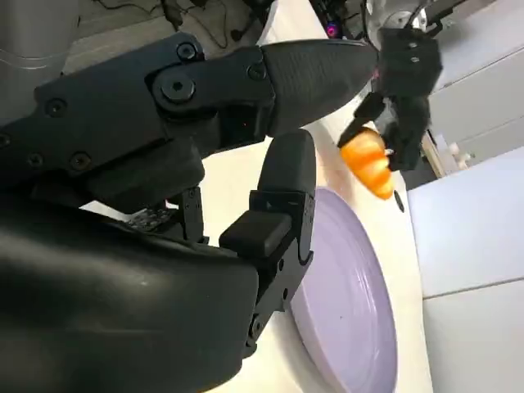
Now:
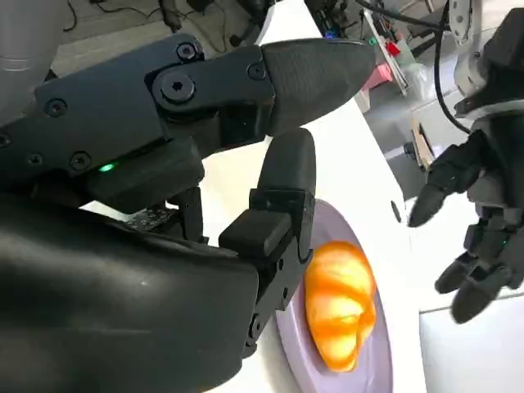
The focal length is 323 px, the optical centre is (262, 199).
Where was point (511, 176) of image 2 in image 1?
moved
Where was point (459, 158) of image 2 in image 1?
moved
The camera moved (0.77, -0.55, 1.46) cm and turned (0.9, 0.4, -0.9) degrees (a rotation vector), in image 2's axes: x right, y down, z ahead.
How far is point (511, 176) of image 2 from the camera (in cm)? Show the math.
Same point in image 1: it moved, so can't triangulate
Depth ≈ 21.4 cm
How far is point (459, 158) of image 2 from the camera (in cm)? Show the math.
Same point in image 1: it moved, so can't triangulate
Depth ≈ 24.2 cm
